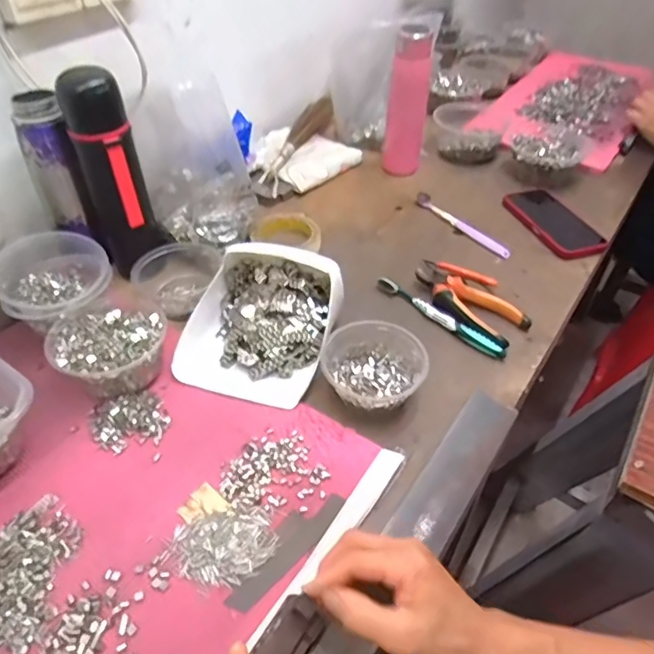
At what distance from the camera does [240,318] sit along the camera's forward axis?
0.592 m

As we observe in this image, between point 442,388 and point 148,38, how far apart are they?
2.061 ft

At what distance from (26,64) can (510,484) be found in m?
1.039

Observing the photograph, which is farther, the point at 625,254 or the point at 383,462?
the point at 625,254

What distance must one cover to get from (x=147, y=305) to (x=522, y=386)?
41.7 centimetres

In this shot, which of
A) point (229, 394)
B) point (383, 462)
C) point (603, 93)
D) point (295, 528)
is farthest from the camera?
point (603, 93)

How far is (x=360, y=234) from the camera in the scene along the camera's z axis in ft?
2.563

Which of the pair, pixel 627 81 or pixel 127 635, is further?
pixel 627 81

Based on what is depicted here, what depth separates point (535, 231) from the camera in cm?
76.9

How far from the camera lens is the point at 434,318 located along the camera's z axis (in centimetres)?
63.5

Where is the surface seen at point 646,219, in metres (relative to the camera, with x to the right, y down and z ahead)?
(0.623, -0.209, 1.029)

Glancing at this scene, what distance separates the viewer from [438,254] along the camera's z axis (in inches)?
29.96

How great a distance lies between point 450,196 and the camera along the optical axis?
0.831 meters

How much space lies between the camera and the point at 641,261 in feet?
3.530

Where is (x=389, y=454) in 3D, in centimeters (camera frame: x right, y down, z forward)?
(5.9, 12.1, 49.7)

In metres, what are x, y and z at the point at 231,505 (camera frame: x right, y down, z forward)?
(-0.083, 0.155, 0.458)

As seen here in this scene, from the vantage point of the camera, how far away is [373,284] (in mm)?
686

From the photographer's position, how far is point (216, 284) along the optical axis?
0.618 m

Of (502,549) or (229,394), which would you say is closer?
(229,394)

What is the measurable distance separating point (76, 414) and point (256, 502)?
21.2 centimetres

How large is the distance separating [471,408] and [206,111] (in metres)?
0.462

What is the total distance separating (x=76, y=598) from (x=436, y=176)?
766mm

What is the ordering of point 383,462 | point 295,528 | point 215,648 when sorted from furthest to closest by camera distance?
point 383,462 > point 295,528 > point 215,648
